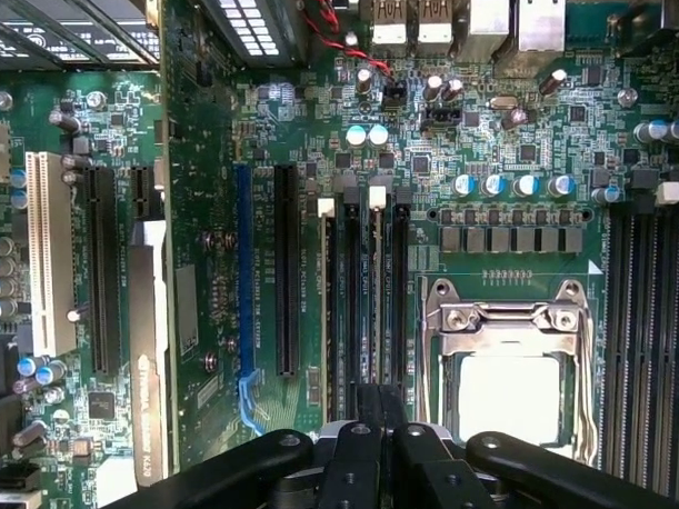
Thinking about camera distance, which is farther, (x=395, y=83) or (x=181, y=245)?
(x=395, y=83)

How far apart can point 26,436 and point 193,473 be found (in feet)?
0.517

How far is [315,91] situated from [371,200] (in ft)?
0.186

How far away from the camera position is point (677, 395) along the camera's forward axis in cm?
18.7

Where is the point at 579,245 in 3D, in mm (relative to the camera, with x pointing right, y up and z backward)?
(101, 4, -182)

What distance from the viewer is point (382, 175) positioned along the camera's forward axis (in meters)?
0.189

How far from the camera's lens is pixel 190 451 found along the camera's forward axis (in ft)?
0.439

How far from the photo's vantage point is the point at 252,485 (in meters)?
0.088

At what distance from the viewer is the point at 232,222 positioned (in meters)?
0.174

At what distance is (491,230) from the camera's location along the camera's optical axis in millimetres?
184

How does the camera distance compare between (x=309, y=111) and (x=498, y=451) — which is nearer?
(x=498, y=451)

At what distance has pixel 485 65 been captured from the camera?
186 mm

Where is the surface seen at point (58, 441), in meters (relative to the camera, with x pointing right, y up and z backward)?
(-0.130, -0.087, -0.200)

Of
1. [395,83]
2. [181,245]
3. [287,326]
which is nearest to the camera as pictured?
[181,245]

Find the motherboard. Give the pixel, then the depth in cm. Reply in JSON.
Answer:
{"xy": [201, 326], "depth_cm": 14.3}

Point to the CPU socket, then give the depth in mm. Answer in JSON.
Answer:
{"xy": [508, 381], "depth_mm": 185}

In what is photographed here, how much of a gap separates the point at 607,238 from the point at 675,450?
0.099 metres

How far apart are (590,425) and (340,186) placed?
0.151 metres

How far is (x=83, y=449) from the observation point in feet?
0.655
